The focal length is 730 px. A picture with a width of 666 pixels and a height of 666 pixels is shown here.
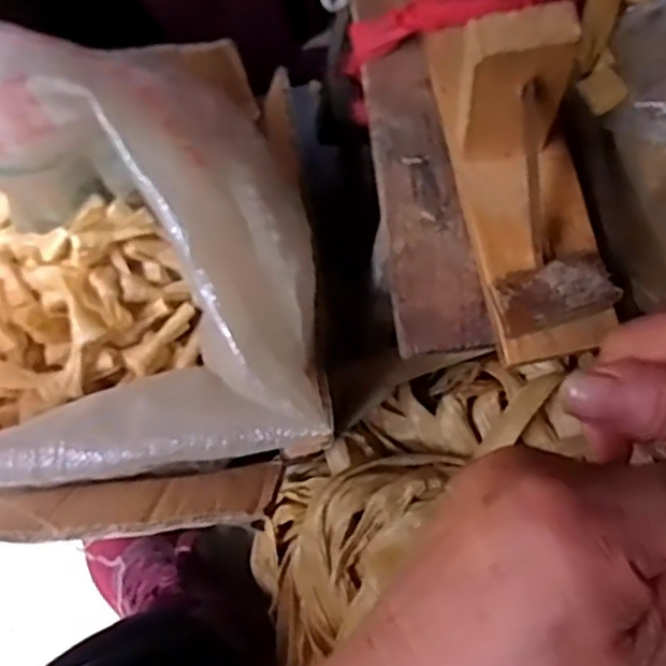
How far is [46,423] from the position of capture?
37.3 cm

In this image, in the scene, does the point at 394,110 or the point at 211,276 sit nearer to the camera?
the point at 211,276

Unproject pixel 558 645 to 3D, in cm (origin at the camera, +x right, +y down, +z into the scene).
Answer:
(4.9, 6.7, 15.8)

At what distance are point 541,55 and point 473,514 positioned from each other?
0.187m

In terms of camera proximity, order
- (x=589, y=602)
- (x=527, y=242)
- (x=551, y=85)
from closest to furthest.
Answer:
(x=589, y=602)
(x=551, y=85)
(x=527, y=242)

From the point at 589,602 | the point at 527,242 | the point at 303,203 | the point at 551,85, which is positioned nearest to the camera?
the point at 589,602

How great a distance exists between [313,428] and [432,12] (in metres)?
0.230

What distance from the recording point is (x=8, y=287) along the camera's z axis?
0.508 meters

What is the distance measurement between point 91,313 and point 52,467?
149 millimetres

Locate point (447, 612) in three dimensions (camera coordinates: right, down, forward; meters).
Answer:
(0.027, 0.064, 0.170)

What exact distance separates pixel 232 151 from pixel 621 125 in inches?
9.12

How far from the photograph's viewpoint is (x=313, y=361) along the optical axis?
0.457 meters

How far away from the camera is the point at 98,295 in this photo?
0.502m

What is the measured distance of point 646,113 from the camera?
14.66 inches

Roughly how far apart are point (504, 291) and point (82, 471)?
220 millimetres

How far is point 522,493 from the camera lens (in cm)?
17.0

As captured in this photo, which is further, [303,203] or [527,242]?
[303,203]

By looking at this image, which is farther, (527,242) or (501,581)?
(527,242)

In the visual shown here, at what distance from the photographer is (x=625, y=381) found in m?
0.208

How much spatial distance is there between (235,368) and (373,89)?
6.82 inches

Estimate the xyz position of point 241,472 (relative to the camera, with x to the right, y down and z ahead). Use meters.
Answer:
(-0.059, 0.091, 0.500)

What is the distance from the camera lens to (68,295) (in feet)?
1.609

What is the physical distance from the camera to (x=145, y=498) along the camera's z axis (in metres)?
0.494
